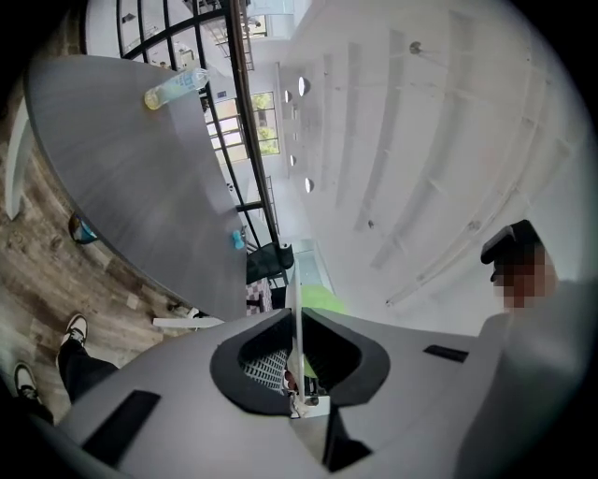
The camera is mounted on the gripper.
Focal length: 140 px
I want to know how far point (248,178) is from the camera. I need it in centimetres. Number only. 567
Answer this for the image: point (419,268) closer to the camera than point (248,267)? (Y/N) N
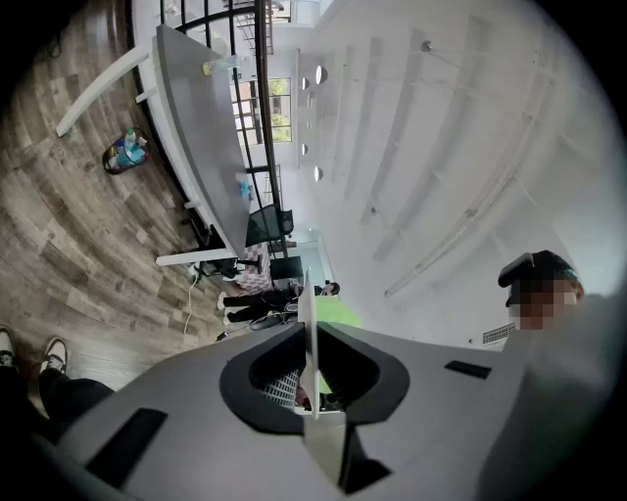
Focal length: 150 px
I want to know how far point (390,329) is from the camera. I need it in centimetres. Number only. 299
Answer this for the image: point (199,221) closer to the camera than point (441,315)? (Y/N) Y
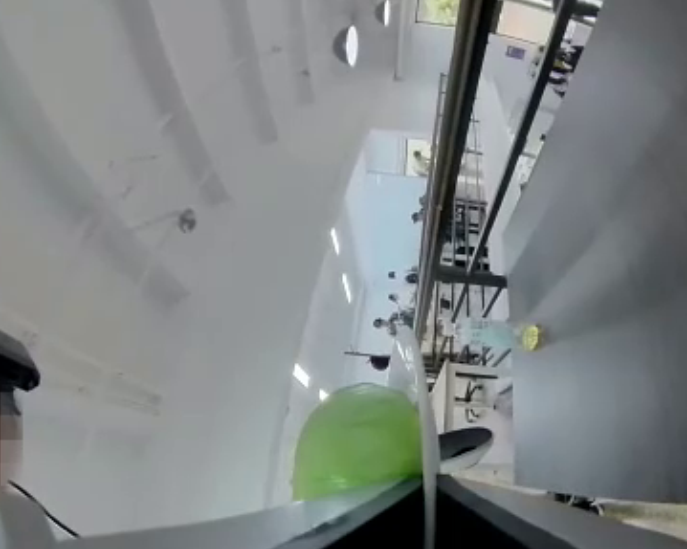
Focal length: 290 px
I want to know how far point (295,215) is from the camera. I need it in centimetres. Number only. 389
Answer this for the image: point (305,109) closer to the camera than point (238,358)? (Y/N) N
